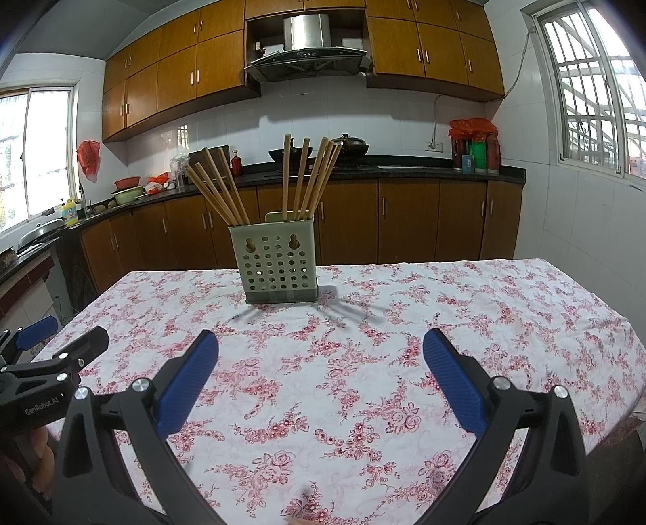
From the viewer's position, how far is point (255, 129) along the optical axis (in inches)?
73.09

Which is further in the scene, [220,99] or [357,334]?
[220,99]

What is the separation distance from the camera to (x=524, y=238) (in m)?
1.424

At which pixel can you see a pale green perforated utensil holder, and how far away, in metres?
(279, 262), 0.397 metres

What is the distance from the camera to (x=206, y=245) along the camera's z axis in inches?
65.61

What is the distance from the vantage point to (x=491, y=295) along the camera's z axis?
1.275 ft

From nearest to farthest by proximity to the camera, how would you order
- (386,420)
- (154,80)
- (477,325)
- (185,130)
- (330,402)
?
(386,420) < (330,402) < (477,325) < (154,80) < (185,130)

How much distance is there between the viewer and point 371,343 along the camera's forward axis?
0.320 m

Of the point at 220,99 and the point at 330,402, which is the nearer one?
the point at 330,402

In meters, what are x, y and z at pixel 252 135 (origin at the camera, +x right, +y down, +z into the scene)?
(-0.591, -1.103, 1.876)

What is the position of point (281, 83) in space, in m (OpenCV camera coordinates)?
(-0.340, -1.530, 1.687)

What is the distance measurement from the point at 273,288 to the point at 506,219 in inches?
72.69

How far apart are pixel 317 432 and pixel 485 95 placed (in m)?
2.396

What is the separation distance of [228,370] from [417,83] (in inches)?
83.62

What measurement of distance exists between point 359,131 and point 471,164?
96.0cm

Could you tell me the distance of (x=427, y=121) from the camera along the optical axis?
1.747 meters

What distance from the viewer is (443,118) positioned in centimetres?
171.9

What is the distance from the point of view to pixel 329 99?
5.699ft
